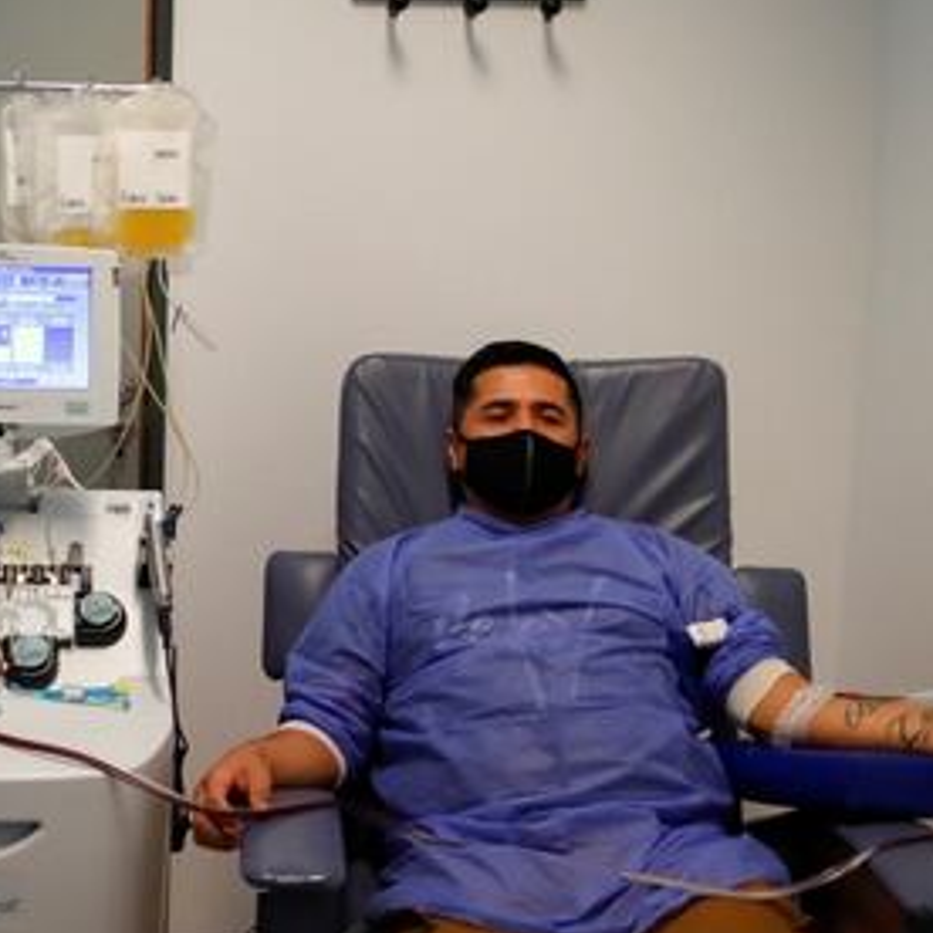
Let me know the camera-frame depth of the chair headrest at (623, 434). Its depth is about 342.6 centimeters.
